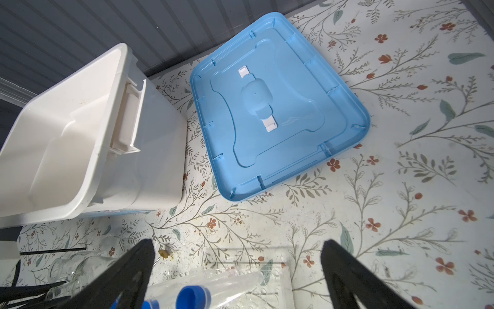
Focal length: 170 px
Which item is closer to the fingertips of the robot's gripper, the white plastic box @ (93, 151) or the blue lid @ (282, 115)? The white plastic box.
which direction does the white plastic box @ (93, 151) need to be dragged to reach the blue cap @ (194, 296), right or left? Right.
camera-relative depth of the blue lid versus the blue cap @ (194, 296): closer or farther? Farther.
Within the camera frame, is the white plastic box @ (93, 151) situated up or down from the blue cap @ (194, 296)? Up.
